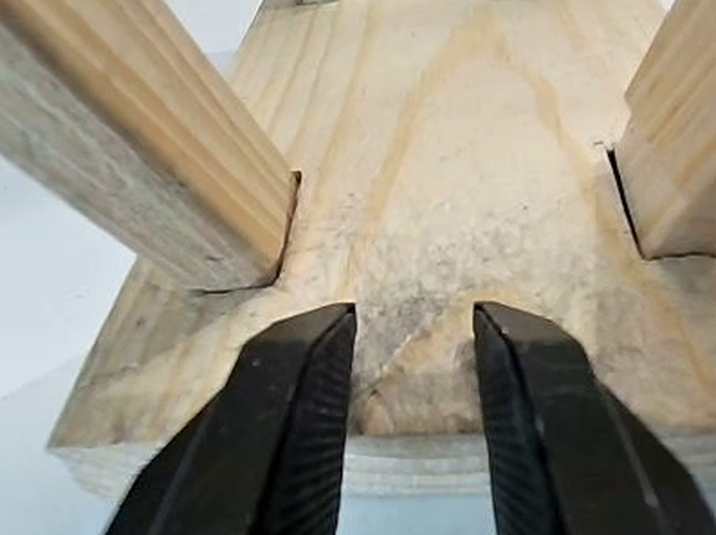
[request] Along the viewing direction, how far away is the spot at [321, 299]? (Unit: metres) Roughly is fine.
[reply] 0.12 metres.
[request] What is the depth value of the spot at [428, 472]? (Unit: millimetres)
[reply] 103 millimetres.
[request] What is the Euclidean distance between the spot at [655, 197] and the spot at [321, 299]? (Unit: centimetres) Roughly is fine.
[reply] 7 centimetres.
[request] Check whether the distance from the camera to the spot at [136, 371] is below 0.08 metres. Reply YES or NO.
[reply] NO.
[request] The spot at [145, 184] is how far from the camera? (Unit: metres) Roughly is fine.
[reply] 0.10 metres.
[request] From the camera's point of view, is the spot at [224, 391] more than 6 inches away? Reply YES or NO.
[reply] NO.
